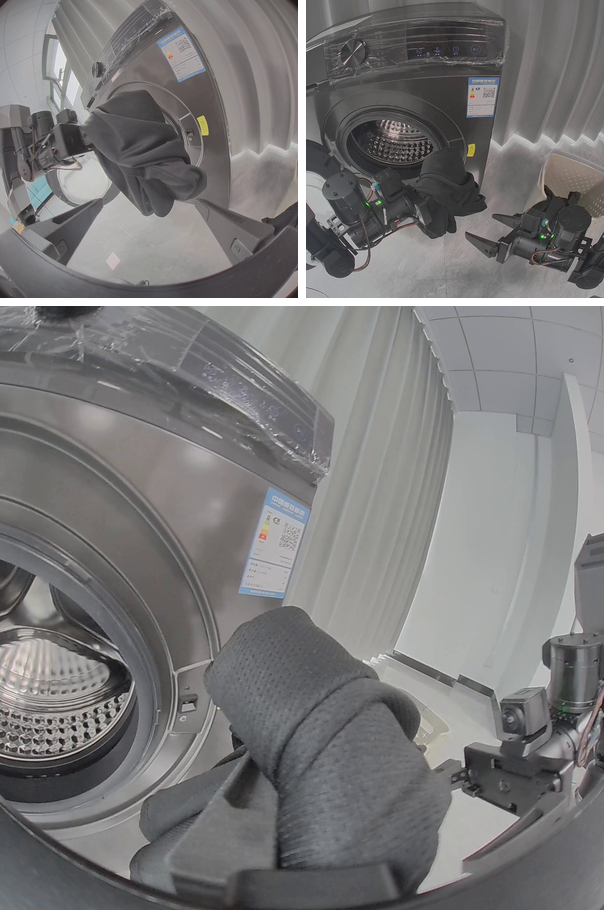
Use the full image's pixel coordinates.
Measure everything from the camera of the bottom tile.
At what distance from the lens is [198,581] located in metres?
0.190

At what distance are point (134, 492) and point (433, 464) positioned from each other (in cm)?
217.7

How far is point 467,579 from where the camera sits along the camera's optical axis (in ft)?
6.202

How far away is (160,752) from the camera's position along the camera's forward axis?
0.727 feet

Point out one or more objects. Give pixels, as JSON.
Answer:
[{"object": "cloth", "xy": [328, 740]}]

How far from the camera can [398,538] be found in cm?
147.7

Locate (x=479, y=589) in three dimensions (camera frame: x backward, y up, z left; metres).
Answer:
(-1.832, 0.151, -1.643)

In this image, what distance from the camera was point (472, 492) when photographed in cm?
176.8

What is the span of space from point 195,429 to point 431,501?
2.192 m

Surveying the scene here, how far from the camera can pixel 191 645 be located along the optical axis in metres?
0.211

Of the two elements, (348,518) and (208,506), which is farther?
(348,518)

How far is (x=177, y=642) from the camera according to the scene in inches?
7.93

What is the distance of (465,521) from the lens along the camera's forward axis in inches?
72.86

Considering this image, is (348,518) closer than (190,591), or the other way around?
(190,591)

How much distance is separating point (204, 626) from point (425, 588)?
2.368 m

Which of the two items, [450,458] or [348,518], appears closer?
[348,518]

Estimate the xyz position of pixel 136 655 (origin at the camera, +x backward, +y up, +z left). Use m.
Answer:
(-0.172, -0.043, 0.143)

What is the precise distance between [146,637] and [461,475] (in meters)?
2.712
